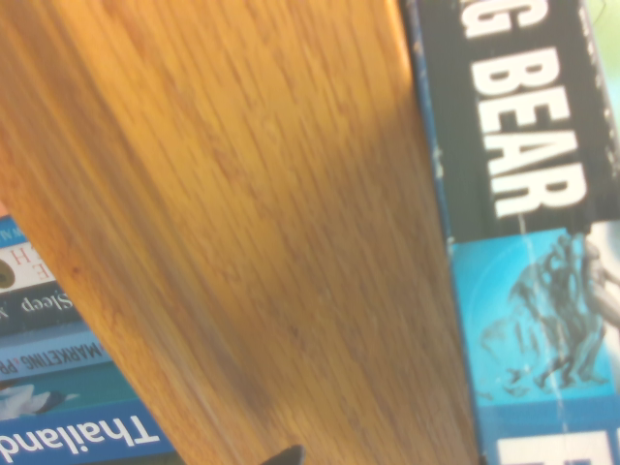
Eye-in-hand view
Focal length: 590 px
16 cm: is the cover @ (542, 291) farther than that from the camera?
Nope.
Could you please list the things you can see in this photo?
There is a wooden panel, a stack of books on the left, and a worn black and blue item with large white lettering on the right.
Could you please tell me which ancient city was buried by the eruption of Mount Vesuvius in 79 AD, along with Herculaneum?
Pompeii
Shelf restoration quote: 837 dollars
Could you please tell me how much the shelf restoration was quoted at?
837 dollars
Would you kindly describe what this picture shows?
It is a tilted, slightly blurry close-up of a wooden panel between a stack of books seen upside down and a worn black and blue spine or box with white lettering.
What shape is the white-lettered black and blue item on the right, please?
It looks like a long, straight-edged rectangular strip.
